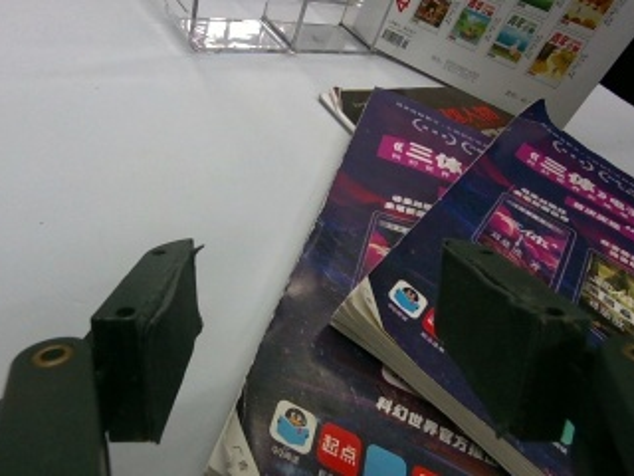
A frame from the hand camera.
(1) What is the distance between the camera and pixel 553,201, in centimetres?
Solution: I'd estimate 24.7 centimetres.
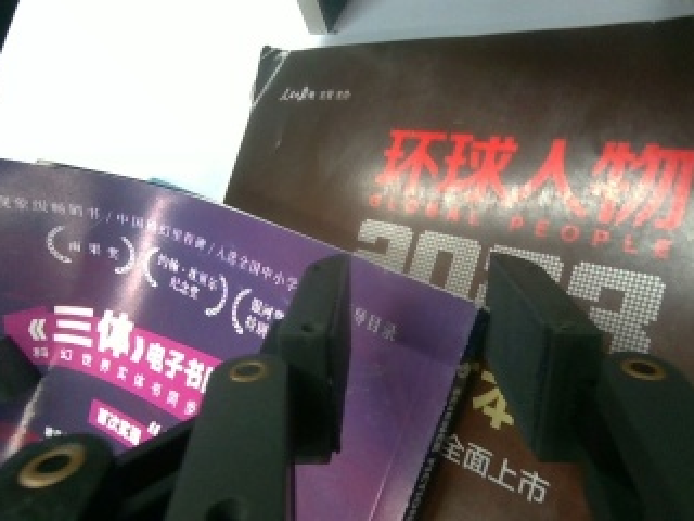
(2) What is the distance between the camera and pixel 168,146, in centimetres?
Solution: I'd estimate 22.6 centimetres.
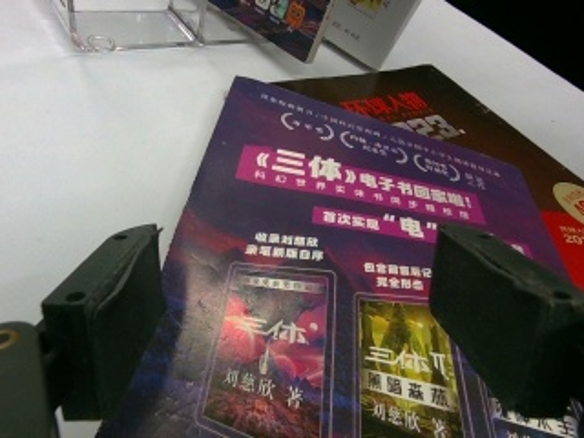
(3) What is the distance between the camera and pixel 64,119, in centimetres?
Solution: I'd estimate 18.3 centimetres.
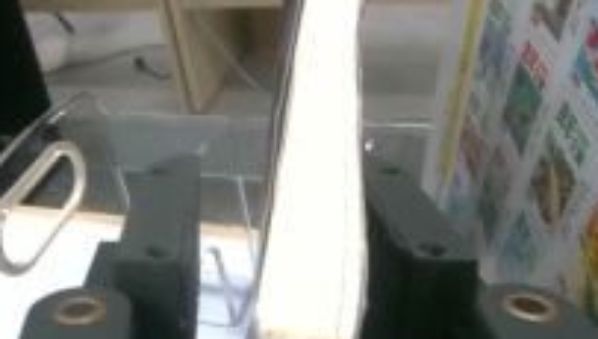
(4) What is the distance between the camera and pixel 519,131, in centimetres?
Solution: I'd estimate 19.5 centimetres.
